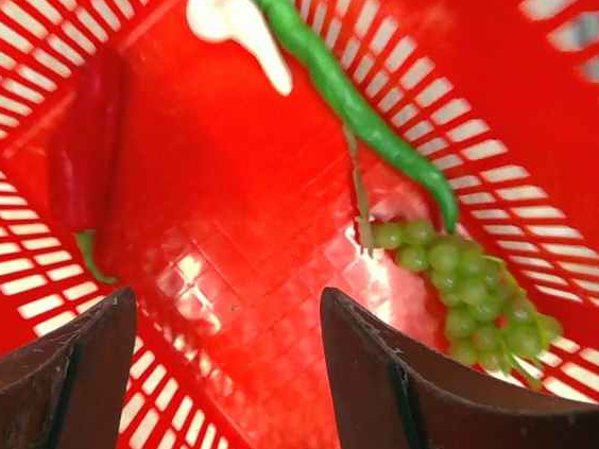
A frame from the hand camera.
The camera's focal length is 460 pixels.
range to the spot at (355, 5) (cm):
27.2
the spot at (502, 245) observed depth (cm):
34.8
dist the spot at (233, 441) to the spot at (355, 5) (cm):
31.3
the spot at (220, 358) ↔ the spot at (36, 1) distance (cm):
28.0
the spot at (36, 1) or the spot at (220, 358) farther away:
spot at (220, 358)
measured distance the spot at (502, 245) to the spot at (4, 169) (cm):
38.7
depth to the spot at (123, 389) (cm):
12.5
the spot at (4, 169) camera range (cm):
34.4
